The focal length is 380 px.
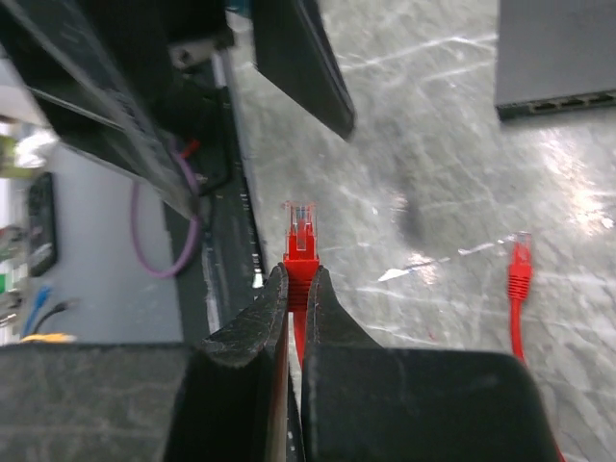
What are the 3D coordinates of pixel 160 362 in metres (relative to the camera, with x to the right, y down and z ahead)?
(-0.014, 0.012, 0.033)

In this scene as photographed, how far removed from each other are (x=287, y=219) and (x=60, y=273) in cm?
42.9

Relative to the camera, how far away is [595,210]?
9.03 inches

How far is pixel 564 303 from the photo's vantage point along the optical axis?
9.10 inches

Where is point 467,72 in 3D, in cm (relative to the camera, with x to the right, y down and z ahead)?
(11.5, -11.8, 28.4)

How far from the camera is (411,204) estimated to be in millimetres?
293

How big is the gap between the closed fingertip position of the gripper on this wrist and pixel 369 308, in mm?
164

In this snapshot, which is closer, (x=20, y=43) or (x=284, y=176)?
(x=20, y=43)

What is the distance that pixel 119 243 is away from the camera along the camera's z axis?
0.496 metres

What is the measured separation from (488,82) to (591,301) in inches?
6.44

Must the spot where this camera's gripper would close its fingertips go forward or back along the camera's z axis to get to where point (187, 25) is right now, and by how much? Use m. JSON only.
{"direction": "forward", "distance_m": 0.034}

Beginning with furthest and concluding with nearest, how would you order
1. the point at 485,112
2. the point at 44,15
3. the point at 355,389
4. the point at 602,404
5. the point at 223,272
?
the point at 223,272, the point at 485,112, the point at 602,404, the point at 44,15, the point at 355,389

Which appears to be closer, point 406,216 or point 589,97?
point 589,97

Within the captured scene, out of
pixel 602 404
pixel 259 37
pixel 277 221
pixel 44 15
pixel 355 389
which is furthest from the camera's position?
pixel 277 221

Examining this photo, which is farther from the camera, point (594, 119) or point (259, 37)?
point (594, 119)

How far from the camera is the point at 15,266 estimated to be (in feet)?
2.165

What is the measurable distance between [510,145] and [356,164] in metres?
0.119

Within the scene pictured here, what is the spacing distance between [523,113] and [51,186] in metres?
0.689

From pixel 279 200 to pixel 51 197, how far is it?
47.1cm

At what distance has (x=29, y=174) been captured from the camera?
0.670 meters

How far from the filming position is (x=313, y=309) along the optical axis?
0.320ft

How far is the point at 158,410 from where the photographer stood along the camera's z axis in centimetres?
3.1

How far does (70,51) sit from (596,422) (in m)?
0.304

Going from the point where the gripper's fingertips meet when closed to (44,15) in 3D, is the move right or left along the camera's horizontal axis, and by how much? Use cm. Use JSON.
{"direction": "left", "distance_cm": 7.4}

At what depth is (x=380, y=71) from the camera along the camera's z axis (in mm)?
325

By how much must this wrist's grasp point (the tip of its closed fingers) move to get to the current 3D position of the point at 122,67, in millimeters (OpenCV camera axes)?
(-56, -70, -29)

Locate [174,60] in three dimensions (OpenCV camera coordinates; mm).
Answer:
(-65, -78, 174)
